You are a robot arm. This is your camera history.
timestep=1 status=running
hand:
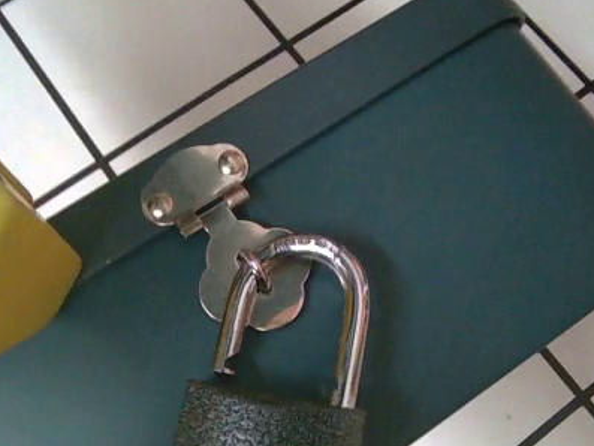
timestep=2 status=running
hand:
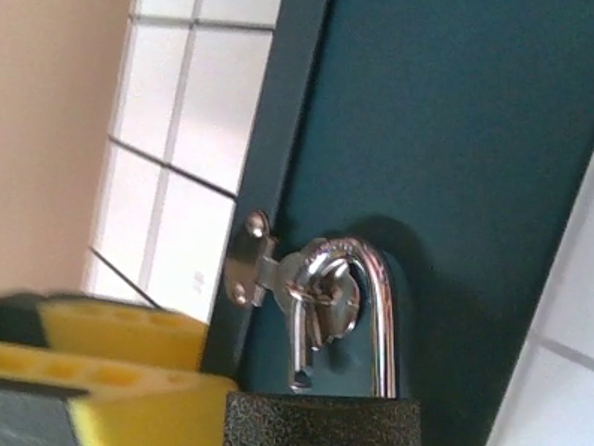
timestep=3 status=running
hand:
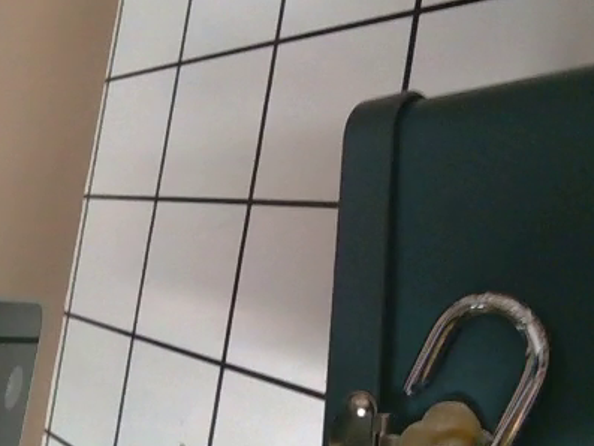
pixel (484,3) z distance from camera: 28.2 cm.
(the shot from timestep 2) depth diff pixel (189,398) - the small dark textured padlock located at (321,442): 3.5 cm.
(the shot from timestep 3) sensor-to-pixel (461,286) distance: 12.6 cm.
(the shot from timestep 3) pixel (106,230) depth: 47.0 cm.
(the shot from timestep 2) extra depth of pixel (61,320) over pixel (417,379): 6.1 cm.
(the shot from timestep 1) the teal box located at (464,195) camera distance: 11.7 cm.
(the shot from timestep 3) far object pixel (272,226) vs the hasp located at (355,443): Pixel (272,226).
